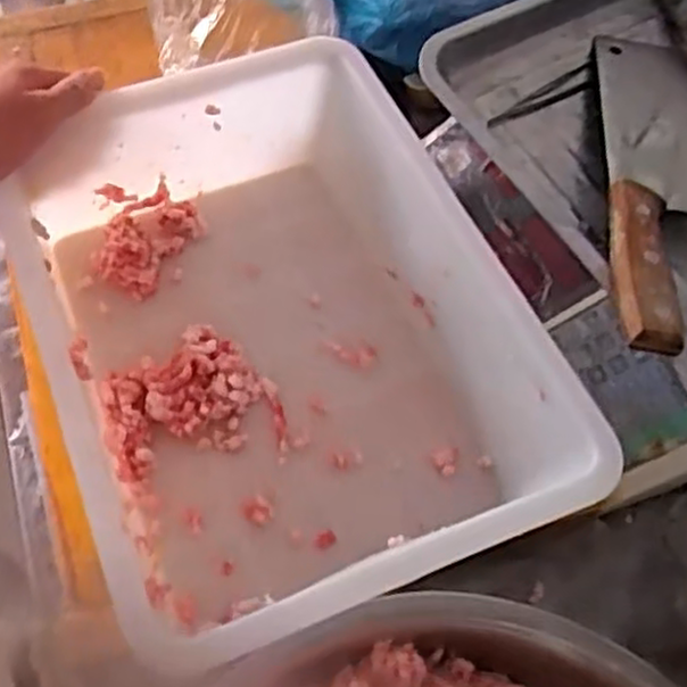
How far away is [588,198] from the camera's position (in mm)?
612

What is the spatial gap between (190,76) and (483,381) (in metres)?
0.296

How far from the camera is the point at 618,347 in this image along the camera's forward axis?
61.0 centimetres

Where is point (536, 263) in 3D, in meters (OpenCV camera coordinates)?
(0.147, -0.065, 0.655)

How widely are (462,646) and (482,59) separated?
429 millimetres

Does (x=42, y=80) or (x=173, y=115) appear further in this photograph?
(x=173, y=115)

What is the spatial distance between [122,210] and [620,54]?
1.369 feet

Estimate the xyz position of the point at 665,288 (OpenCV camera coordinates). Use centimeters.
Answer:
(18.8, -3.5, 51.0)

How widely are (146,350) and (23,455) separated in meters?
0.124

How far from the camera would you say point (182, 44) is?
0.691 m

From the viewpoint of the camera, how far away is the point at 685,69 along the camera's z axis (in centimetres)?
67.7

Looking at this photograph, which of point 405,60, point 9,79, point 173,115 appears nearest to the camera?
point 9,79

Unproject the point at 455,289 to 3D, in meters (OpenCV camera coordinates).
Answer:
(0.073, -0.038, 0.561)

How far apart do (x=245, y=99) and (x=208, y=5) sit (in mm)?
140

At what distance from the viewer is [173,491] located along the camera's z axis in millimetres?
537

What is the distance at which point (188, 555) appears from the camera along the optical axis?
0.522 metres

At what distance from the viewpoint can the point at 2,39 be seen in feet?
2.358

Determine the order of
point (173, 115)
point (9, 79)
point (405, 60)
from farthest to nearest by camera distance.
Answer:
point (405, 60), point (173, 115), point (9, 79)

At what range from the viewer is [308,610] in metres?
0.418

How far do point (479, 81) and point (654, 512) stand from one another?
1.135ft

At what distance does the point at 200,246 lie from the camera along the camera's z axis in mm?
633

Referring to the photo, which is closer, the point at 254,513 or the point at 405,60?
the point at 254,513

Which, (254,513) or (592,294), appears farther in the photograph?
(592,294)
